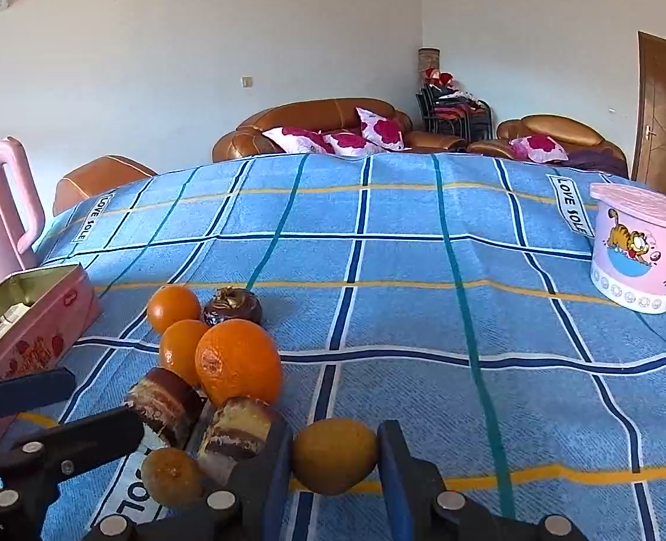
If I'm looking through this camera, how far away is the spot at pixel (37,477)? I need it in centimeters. 6.4
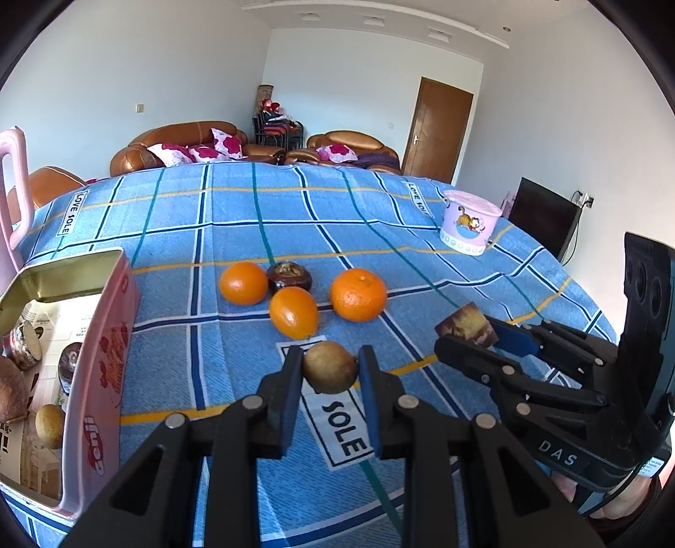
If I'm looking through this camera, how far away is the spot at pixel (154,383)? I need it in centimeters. 12.7
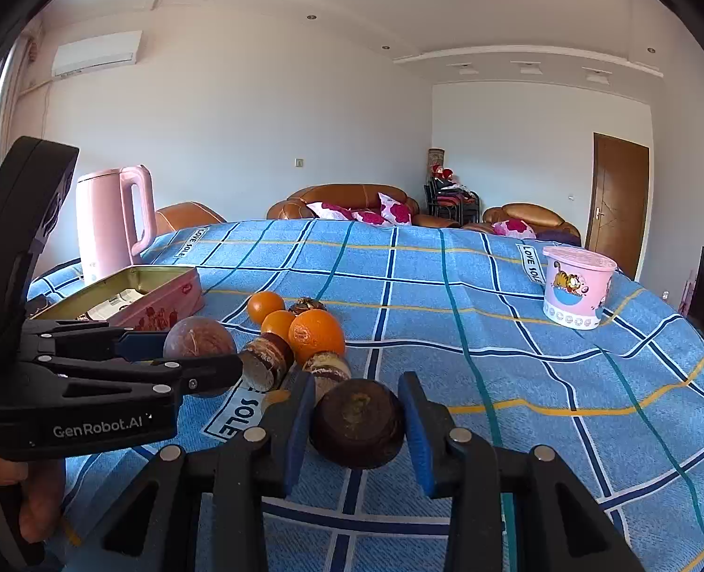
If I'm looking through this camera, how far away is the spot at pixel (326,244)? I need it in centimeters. 46.3
